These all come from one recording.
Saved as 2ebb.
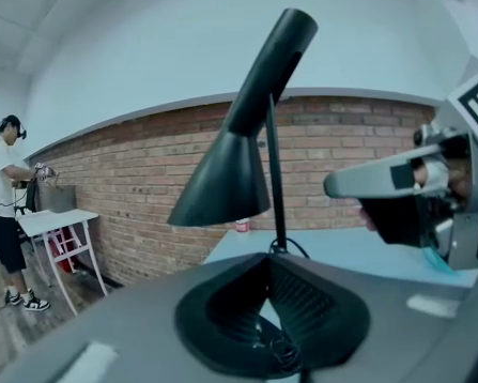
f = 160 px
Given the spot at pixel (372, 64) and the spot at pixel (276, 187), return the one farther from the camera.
the spot at pixel (372, 64)

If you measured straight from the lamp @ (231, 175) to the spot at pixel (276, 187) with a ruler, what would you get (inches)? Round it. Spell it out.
two inches

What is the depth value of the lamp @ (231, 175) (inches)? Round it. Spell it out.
six inches

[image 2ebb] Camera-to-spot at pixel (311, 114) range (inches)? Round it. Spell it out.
twenty-seven inches

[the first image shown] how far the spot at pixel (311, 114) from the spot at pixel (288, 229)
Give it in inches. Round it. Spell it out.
twenty-four inches

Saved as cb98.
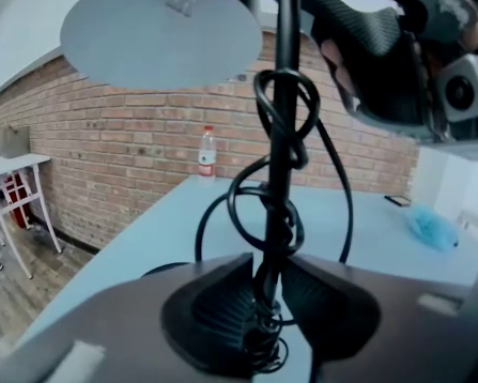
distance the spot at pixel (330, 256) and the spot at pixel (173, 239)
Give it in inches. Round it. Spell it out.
thirteen inches

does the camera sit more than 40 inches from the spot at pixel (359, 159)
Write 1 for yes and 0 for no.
0

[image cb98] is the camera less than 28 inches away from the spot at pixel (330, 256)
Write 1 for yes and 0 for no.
1

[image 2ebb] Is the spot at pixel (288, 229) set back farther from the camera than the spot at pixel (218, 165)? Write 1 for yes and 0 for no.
1

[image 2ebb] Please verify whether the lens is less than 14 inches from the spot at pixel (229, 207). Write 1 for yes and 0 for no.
1

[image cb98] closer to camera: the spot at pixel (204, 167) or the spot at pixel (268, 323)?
the spot at pixel (268, 323)

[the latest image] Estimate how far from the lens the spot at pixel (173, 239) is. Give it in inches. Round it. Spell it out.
thirteen inches

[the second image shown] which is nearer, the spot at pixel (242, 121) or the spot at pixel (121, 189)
the spot at pixel (242, 121)

